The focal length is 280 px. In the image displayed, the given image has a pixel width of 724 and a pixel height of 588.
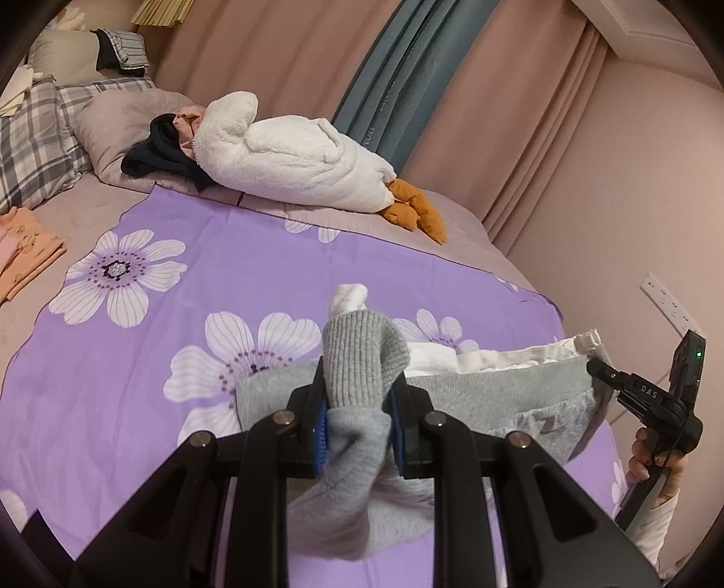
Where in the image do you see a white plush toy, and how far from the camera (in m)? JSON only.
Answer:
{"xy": [290, 158], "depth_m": 0.496}

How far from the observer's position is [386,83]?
3.249 ft

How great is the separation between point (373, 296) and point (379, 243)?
0.146m

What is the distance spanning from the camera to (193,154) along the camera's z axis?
465mm

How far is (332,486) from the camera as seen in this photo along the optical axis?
0.282ft

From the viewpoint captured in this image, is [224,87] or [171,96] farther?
[224,87]

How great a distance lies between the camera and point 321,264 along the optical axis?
554 millimetres

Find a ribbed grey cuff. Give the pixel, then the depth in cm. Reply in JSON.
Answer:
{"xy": [362, 358], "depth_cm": 9.9}

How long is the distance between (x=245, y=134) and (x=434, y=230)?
0.623 metres

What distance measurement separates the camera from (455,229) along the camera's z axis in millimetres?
1075

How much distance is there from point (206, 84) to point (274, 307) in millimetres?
1293

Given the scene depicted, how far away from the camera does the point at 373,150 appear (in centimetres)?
119.5

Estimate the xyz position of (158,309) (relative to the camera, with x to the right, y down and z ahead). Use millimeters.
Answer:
(-276, 19, 301)

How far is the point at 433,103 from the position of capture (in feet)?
3.613

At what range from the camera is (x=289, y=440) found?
0.072m

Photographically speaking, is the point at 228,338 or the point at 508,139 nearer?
the point at 228,338

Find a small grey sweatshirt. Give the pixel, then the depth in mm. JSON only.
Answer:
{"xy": [480, 394], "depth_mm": 172}

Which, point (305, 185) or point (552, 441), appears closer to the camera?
point (552, 441)

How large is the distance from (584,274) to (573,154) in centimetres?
77.7

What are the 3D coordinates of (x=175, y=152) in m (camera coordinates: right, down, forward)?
(-0.412, -0.314, 0.447)

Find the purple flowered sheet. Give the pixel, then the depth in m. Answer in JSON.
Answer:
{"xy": [181, 272], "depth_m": 0.371}
